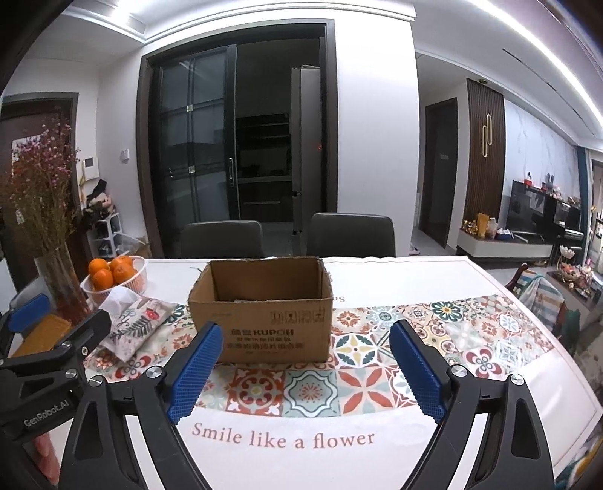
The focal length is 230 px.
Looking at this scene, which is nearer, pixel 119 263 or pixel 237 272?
pixel 237 272

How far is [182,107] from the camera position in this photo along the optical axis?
132.9 centimetres

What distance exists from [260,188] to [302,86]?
209.7 cm

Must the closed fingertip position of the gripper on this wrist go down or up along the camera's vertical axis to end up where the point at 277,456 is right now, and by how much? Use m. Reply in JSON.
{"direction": "down", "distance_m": 0.236}

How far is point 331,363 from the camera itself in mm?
402

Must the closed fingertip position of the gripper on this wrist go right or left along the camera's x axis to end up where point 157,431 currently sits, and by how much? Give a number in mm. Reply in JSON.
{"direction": "left", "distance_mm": 46}

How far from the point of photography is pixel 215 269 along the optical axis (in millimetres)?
461

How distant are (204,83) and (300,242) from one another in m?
1.568

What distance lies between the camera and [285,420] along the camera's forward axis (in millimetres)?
293

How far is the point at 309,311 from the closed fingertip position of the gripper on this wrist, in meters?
0.220

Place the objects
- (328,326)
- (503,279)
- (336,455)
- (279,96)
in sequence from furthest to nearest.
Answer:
(279,96) → (503,279) → (328,326) → (336,455)

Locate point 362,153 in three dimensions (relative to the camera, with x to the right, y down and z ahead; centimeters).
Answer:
(38.6, -70.8, 141.1)

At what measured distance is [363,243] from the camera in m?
0.965

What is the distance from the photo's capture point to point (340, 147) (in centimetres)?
139.4

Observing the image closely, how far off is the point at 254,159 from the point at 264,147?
0.249 metres

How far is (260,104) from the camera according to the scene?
2.905 metres

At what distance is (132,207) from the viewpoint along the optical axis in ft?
5.032

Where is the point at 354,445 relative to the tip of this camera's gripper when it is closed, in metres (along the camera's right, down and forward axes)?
(0.069, 0.228, 0.118)

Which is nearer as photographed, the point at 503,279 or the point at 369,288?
the point at 369,288

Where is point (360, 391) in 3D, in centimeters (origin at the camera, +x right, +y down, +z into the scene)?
(9.3, 22.1, 33.9)

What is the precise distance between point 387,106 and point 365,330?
4.889 ft

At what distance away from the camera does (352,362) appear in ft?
1.312

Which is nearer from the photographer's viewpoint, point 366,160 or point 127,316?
point 127,316

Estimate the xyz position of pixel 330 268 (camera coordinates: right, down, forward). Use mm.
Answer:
(84, 28, 759)

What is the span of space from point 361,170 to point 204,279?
1.355 meters

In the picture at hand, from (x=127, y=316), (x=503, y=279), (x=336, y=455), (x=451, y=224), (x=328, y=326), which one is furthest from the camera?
(x=451, y=224)

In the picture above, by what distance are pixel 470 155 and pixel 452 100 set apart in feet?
2.881
